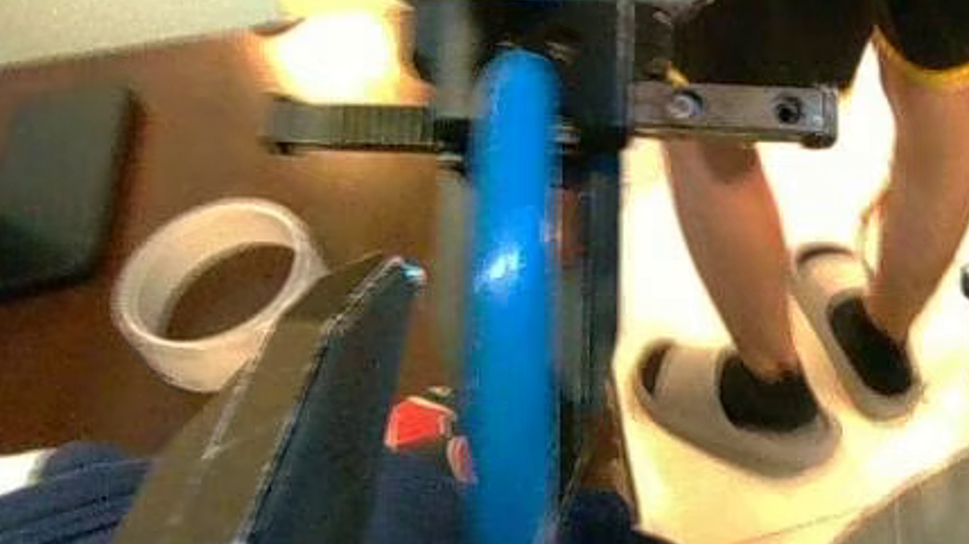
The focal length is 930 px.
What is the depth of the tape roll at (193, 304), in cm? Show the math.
Actual span ≈ 9.8 cm
Edge pixels: (143, 355), (287, 211)
Apparent span = √((287 - 143)² + (355 - 211)²) = 204 px
Distance from the camera = focal length · actual span / apparent span = 930 · 9.8 / 204 = 44.7 cm
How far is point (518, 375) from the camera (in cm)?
9.9
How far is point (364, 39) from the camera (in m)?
0.660
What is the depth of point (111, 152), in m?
0.551
